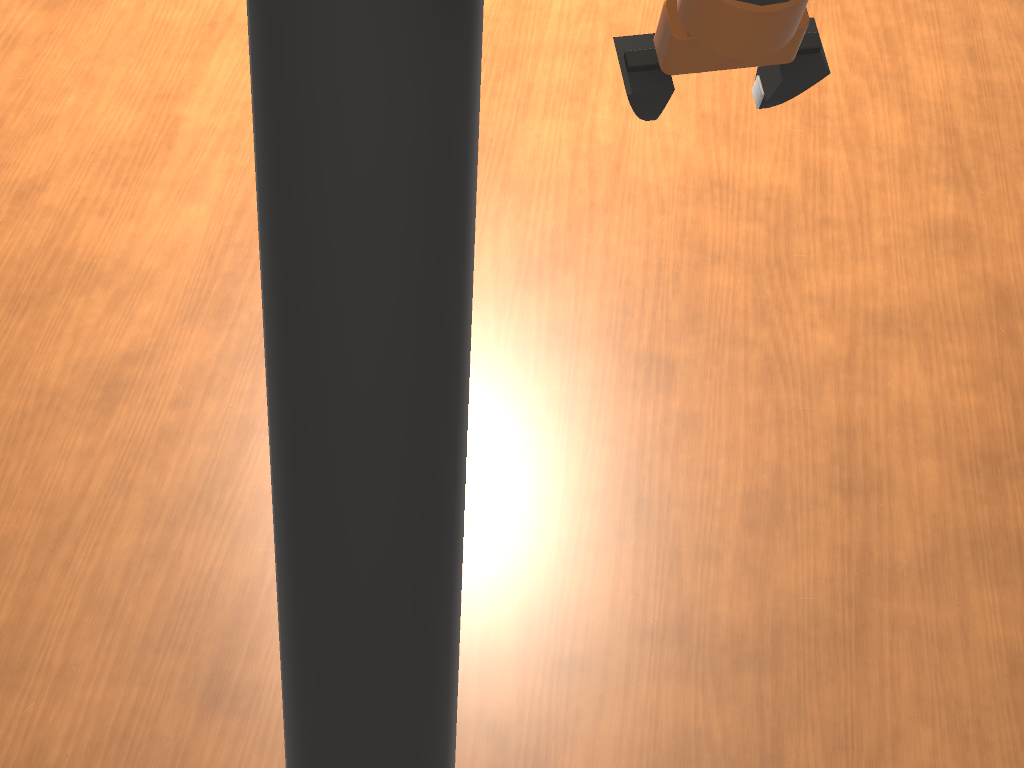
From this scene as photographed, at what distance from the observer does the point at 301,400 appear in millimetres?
475

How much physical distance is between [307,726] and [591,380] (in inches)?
28.36

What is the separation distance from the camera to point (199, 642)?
1072 millimetres

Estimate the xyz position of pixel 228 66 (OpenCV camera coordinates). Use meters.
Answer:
(-0.272, -0.304, 1.578)

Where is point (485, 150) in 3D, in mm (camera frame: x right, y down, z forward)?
(-24, -209, 1476)

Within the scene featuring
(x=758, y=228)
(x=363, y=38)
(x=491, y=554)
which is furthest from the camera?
(x=758, y=228)

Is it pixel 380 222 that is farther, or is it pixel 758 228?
pixel 758 228

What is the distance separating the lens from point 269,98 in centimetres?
42.6

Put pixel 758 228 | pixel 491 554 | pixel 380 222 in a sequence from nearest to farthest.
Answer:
1. pixel 380 222
2. pixel 491 554
3. pixel 758 228

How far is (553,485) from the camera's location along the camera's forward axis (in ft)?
3.852

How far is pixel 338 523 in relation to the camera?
0.496 m

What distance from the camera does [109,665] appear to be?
1.058m

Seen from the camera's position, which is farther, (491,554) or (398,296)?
(491,554)

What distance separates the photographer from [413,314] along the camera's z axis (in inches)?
17.96

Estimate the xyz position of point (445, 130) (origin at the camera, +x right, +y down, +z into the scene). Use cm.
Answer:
(-1.7, -6.6, 43.0)

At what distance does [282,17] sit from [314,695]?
238mm

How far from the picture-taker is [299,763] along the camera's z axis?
57.3cm

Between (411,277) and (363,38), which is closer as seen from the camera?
(363,38)

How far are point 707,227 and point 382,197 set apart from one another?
0.987 meters

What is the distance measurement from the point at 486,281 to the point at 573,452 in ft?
0.676

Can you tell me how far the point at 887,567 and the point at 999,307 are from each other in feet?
0.997

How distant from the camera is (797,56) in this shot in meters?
0.902

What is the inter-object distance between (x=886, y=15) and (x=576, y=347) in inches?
23.40
